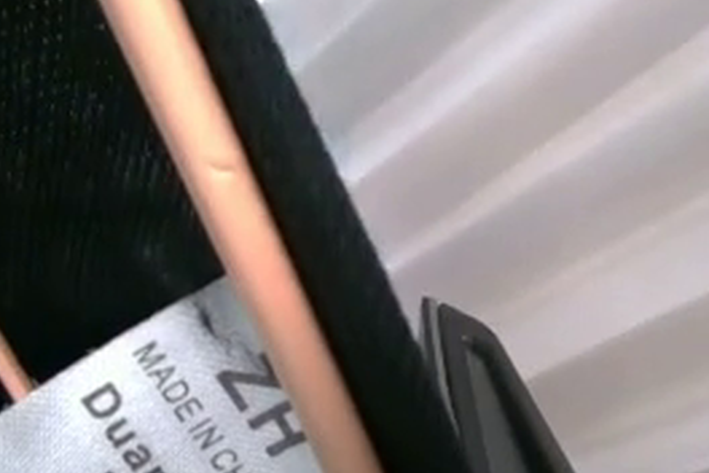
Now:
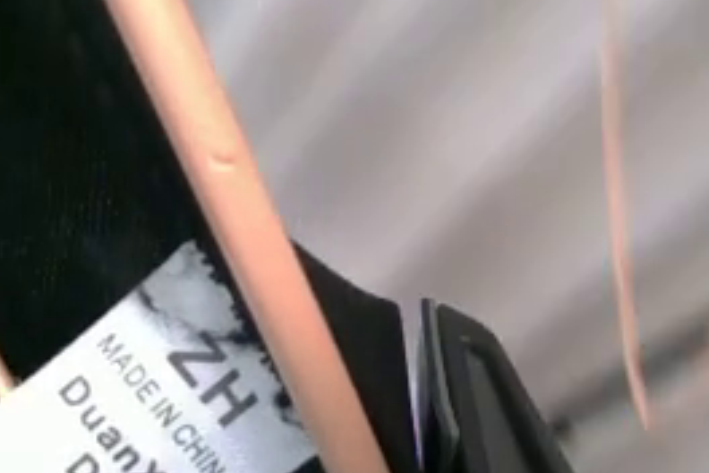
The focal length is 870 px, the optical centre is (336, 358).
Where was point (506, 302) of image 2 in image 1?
[596, 452]
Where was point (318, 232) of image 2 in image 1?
hidden
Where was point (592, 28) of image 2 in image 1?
out of view
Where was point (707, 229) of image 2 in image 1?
out of view
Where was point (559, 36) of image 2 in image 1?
out of view
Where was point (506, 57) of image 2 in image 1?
[672, 222]
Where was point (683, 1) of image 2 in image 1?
out of view
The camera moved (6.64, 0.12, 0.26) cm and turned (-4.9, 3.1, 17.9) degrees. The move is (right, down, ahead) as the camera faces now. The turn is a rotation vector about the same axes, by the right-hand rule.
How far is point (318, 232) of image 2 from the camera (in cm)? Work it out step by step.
Match in image 1: hidden, so can't triangulate
Depth by eye ~ 142.5 cm
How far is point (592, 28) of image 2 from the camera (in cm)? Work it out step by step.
Match in image 1: out of view, so can't triangulate
Depth by eye ~ 101.4 cm
